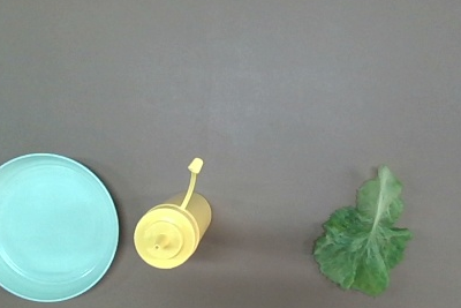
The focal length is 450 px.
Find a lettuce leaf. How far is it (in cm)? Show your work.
Position in the image: (356, 252)
Opposite edges: (340, 285), (396, 177)
Size in pixels = sqrt((396 - 340)^2 + (285 - 177)^2) = 122 px
Actual size ≈ 16.2 cm
Depth = focal length * actual size / size in pixels = 450 * 16.2 / 122 = 59.8 cm
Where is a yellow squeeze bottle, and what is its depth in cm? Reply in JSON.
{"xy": [169, 231], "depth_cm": 43.1}
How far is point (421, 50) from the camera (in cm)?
58.4
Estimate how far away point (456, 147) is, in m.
0.59
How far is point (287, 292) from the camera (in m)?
0.61
